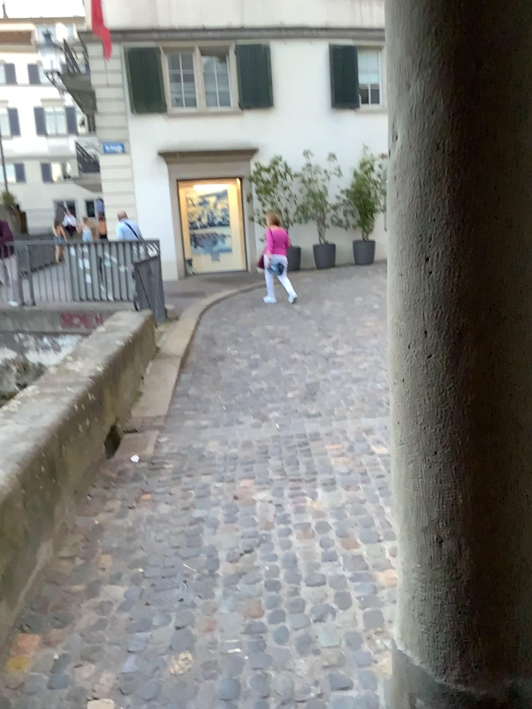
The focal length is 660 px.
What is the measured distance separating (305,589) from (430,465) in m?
1.47

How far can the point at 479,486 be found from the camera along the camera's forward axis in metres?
1.39

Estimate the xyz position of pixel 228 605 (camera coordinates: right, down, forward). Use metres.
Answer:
(-0.15, 0.99, 2.64)

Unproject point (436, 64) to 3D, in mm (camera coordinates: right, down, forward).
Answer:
(332, -566, 1264)

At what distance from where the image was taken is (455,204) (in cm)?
130

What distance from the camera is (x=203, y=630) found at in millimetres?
2494

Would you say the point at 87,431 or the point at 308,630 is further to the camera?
the point at 87,431

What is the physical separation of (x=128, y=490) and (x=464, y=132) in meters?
3.20

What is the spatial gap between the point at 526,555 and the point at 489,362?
0.44m

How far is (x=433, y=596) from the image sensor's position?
1.49 meters

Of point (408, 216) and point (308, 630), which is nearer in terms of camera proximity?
point (408, 216)

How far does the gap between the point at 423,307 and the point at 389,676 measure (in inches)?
41.0

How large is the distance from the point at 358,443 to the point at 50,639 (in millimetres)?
2315

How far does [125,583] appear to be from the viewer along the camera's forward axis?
2.90m

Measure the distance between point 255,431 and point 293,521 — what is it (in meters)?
1.44

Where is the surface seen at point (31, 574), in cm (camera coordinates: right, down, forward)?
(-100, 94, 287)

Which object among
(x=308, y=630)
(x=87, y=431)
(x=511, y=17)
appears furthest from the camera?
(x=87, y=431)

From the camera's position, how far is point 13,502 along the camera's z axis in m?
2.66

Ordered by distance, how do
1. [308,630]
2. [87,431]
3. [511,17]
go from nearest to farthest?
[511,17] < [308,630] < [87,431]

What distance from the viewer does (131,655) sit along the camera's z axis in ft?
7.85

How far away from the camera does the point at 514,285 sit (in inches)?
51.7

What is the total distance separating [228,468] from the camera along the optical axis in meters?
4.17

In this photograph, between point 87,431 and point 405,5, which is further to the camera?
point 87,431
